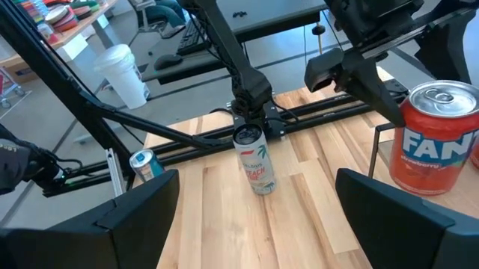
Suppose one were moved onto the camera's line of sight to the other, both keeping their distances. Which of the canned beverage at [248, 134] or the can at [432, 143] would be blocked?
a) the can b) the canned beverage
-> b
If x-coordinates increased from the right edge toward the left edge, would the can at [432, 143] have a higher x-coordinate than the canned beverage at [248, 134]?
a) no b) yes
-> a
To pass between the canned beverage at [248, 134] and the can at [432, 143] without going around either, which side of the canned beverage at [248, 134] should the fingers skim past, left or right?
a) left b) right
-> b
